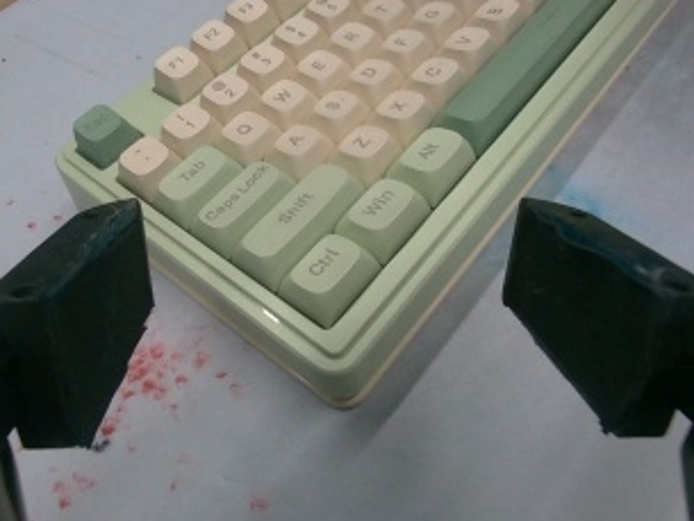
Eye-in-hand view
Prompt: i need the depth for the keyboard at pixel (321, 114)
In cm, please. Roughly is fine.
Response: 16 centimeters

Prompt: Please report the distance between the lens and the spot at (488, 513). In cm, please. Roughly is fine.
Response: 12 centimeters

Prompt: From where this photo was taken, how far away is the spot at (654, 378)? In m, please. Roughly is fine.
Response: 0.08 meters

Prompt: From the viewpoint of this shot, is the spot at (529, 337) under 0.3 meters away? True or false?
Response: true

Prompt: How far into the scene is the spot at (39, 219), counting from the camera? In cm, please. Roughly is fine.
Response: 20 centimeters

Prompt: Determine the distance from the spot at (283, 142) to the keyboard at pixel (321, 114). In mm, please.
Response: 16 millimeters

